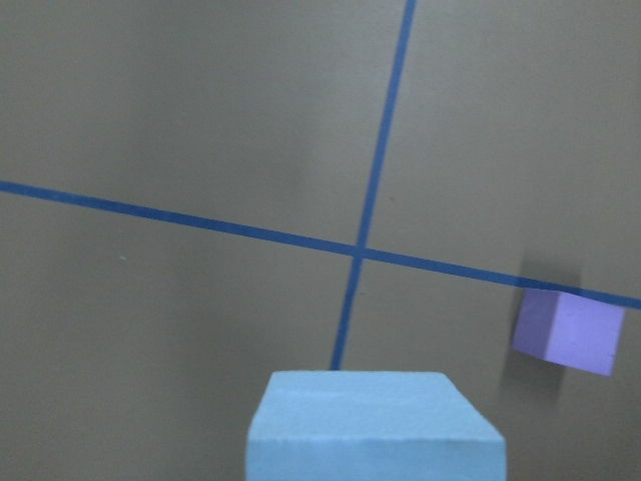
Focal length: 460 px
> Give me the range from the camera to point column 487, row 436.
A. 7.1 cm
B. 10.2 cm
B
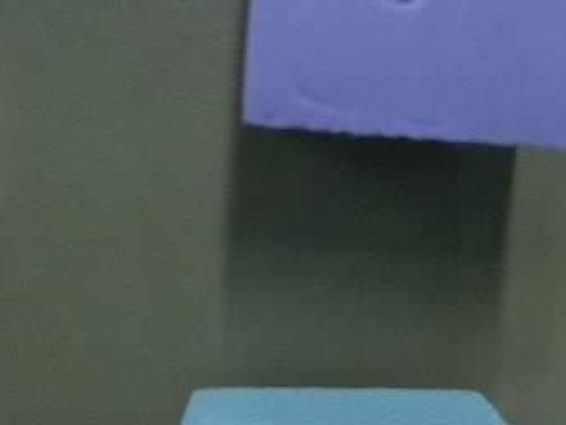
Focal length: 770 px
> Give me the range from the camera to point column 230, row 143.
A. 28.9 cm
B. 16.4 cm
B
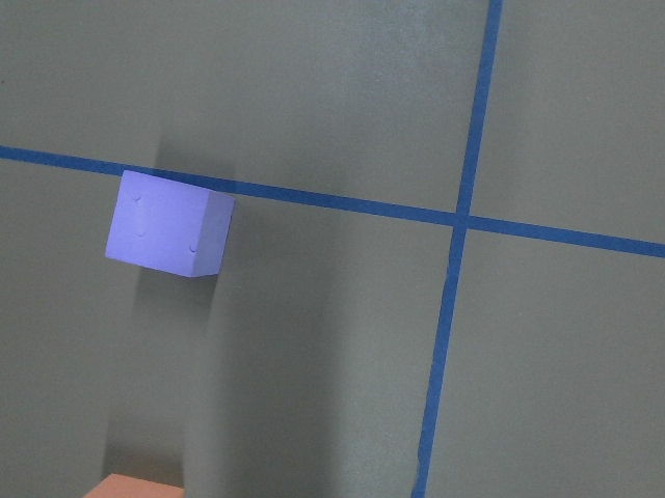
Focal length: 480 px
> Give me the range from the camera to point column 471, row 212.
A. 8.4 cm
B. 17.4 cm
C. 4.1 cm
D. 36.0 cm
D
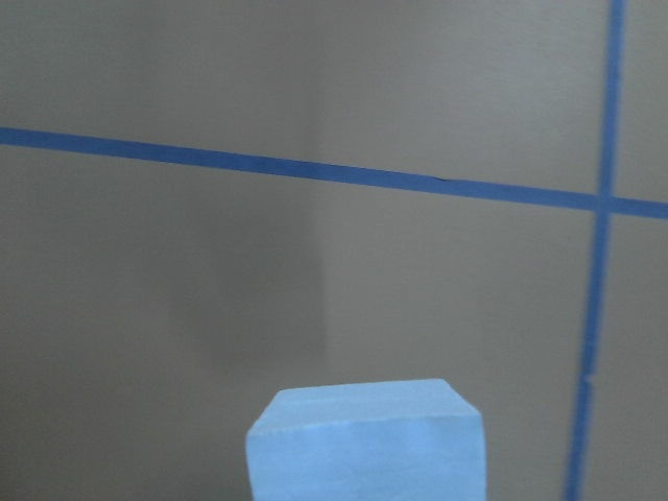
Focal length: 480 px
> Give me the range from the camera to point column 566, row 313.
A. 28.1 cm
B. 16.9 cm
A
